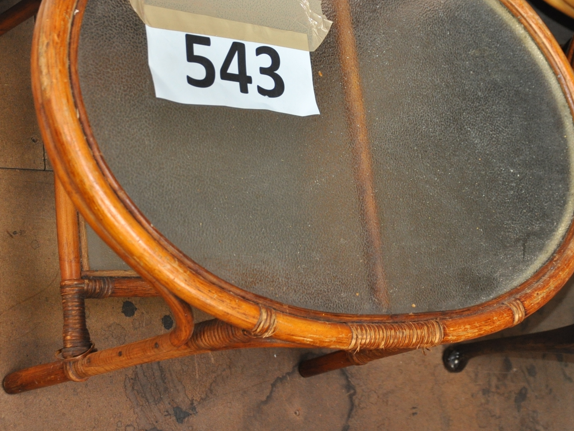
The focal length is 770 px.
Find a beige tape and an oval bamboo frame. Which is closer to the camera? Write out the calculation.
Beige tape: at (226, 7), depth: about 76.4 cm
Oval bamboo frame: at (156, 247), depth: about 62.4 cm
Comparison: 62.4 < 76.4
Closer: oval bamboo frame
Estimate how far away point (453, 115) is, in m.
0.853
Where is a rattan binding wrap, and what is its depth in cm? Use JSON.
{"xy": [395, 335], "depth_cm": 69.8}
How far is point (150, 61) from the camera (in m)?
0.694
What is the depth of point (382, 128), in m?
0.818
